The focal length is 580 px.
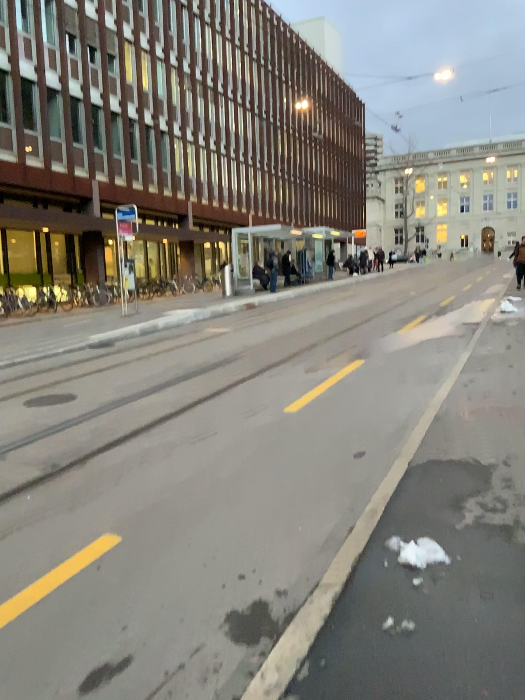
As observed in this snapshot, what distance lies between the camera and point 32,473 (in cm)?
465

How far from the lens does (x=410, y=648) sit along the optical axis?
2229 mm

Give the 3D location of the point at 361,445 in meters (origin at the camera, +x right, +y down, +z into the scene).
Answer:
(0.82, 0.86, 4.82)

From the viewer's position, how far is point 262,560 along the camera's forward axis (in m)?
3.20

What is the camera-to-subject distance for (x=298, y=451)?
4.84 metres

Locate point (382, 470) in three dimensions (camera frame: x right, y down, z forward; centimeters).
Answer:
(89, 94, 429)

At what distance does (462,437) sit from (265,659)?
2.94 metres

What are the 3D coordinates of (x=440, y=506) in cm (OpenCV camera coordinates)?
(108, 99, 351)

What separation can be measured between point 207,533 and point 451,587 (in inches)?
59.8

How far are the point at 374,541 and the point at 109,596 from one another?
1419 millimetres

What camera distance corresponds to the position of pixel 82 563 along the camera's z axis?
3258 mm

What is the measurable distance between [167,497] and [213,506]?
1.31ft

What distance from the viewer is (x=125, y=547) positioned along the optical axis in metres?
3.49

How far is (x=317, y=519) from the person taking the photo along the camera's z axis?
144 inches

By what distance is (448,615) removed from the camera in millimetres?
2441

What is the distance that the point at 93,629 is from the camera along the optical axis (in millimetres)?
2686
